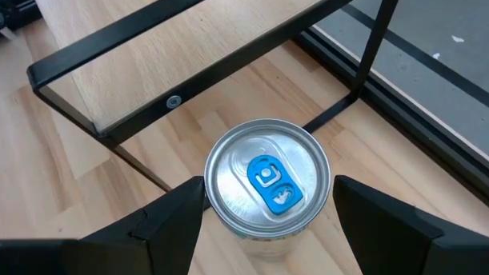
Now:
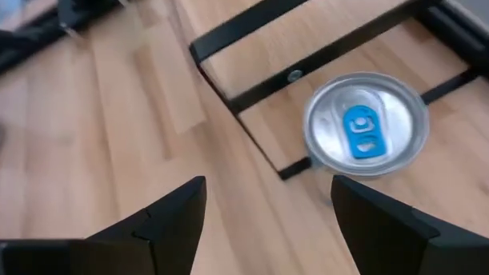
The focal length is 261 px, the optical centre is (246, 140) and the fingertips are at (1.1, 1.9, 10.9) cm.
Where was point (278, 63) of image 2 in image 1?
[152, 87]
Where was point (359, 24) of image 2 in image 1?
[236, 47]
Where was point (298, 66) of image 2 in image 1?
[175, 90]
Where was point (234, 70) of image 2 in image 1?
[105, 94]
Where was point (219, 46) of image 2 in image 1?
[73, 65]
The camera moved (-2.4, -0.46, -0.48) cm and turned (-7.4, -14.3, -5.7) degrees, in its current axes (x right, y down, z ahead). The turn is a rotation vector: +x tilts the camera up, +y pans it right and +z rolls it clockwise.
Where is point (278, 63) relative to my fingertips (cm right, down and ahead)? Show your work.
Same point in image 1: (152, 87)
Lens distortion: small
Corrected for the turn = (152, 87) rotated by (7.4, 14.3, 5.7) degrees = (226, 49)
Shift in x = 226 - 278 = -52 px
Pixels from centre = 226 - 246 = -20 px
Depth = (focal length · move right - pixels from centre · move ahead) / shift = (261 · (-2.4) - (-20) · (-0.48)) / (-52) = (-626.4 - 9.6) / (-52) = -636 / (-52) = 12.2 cm
Right of the camera = (x - centre x) · depth / focal length = (278 - 246) · 12.2 / 261 = 1.5 cm
Down from the camera = (y - centre y) · depth / focal length = (63 - 140) · 12.2 / 261 = -3.6 cm
Offset = (right, down, depth) - fingertips = (1.5, -3.6, 12.2) - (1.1, 1.9, 10.9) = (0.4, -5.5, 1.3) cm
Would closing now pinch that exact spot? no
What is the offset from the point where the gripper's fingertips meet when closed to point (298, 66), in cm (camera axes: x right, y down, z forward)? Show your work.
Same point in image 1: (175, 90)
Lens distortion: small
Corrected for the turn = (175, 90) rotated by (7.4, 14.3, 5.7) degrees = (247, 53)
Shift in x = 247 - 298 = -51 px
Pixels from centre = 247 - 246 = 1 px
Depth = (focal length · move right - pixels from centre · move ahead) / shift = (261 · (-2.4) - 1 · (-0.48)) / (-51) = (-626.4 - (-0.48)) / (-51) = -625.92 / (-51) = 12.3 cm
Right of the camera = (x - centre x) · depth / focal length = (298 - 246) · 12.3 / 261 = 2.5 cm
Down from the camera = (y - centre y) · depth / focal length = (66 - 140) · 12.3 / 261 = -3.5 cm
Offset = (right, down, depth) - fingertips = (2.5, -3.5, 12.3) - (1.1, 1.9, 10.9) = (1.4, -5.4, 1.4) cm
Would closing now pinch that exact spot? no
